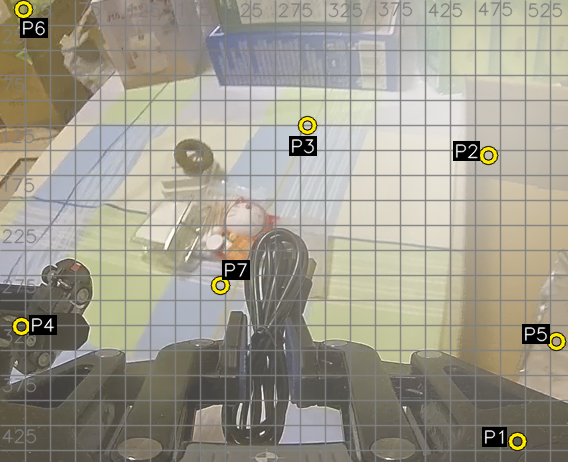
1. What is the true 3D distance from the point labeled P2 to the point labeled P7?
12.2 inches
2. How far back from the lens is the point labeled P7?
16.2 inches
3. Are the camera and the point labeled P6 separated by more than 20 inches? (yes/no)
Yes
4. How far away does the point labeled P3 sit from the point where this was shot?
21.8 inches
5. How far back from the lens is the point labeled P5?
10.5 inches
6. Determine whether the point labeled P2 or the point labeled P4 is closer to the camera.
The point labeled P4
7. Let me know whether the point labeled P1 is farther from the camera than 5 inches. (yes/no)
No
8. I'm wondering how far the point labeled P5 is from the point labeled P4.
13.2 inches
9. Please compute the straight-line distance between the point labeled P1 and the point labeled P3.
20.7 inches
